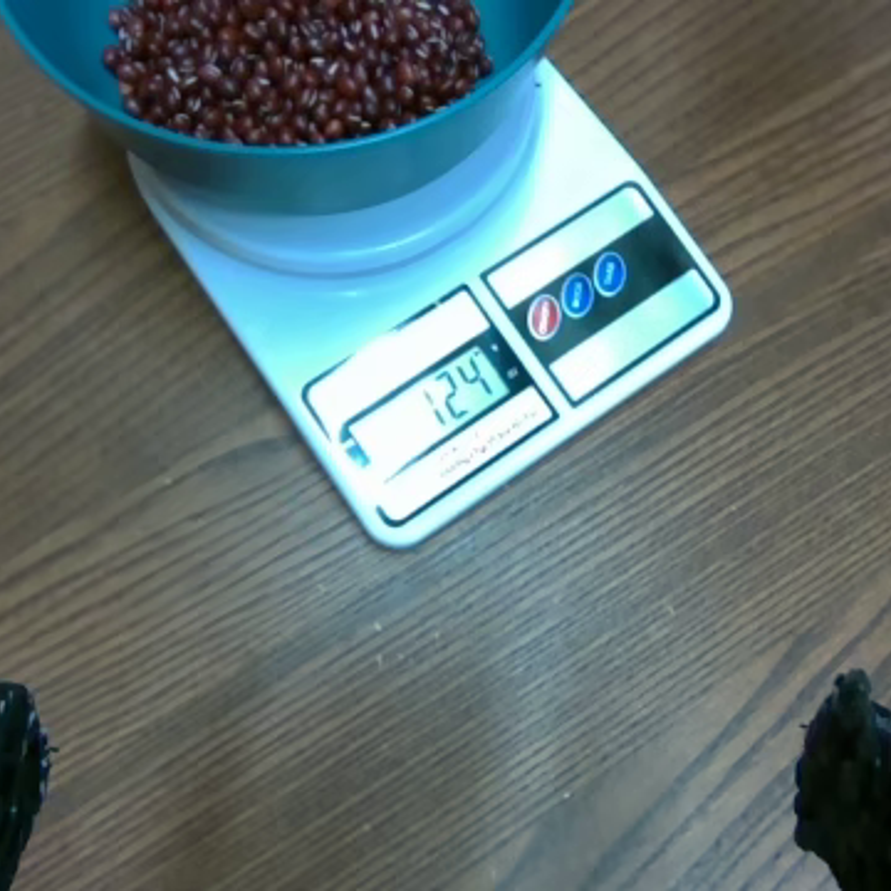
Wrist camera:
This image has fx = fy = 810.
**Question:** Camera-to-scale range, in centimeters? Reply in plain English.
**Answer:** I'd estimate 27.1 centimetres.

**Question:** To pick up the display, how wide is it across, in centimeters? Reply in plain English.
**Answer:** It's about 2.0 centimetres across.

**Question:** Give an estimate of the overall length of the display. Measure in centimeters. Reply in plain English.
**Answer:** 5.3 centimetres or so.

**Question:** What is the depth value of the display, in centimeters? Reply in plain English.
**Answer:** Roughly 26.7 centimetres.

